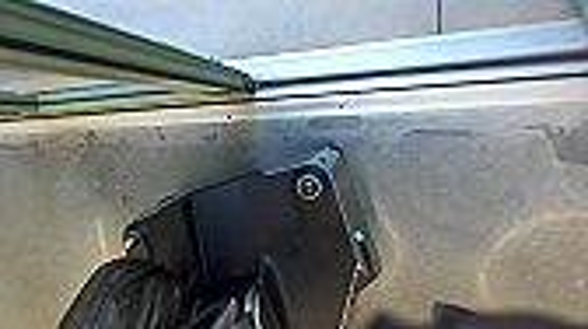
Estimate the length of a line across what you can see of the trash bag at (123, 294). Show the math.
True span ≈ 21.1 cm
Edges: (78, 294), (183, 294)
Apparent span = 183 - 78 = 105 px
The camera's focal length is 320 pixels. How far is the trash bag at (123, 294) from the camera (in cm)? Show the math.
Distance from the camera = focal length · true span / apparent span = 320 · 21.1 / 105 = 64.3 cm
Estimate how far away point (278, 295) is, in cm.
74.3
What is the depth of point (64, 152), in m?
1.269
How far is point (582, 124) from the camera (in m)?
0.763
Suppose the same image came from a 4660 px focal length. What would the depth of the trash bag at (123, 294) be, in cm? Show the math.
Distance from the camera = focal length · true span / apparent span = 4660 · 21.1 / 105 = 936.4 cm
